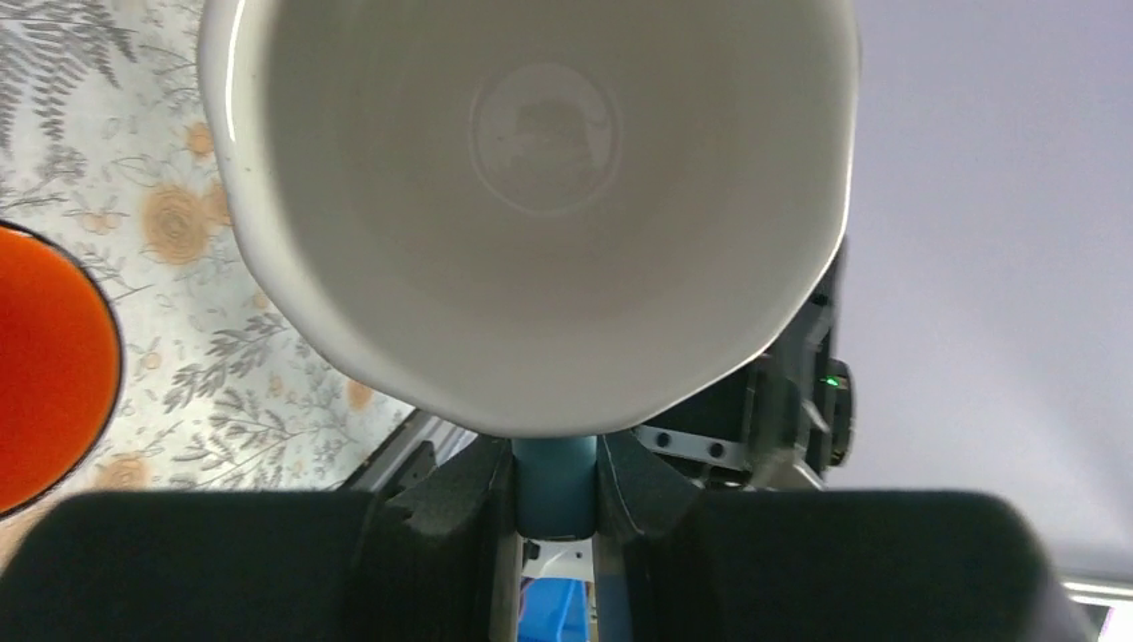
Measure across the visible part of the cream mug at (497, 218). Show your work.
True span: about 8.1 cm
Endpoints: (234, 218), (845, 218)
Span in pixels = 845 - 234 = 611 px
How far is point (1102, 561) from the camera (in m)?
0.730
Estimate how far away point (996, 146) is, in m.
0.590
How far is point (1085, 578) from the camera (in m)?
0.745
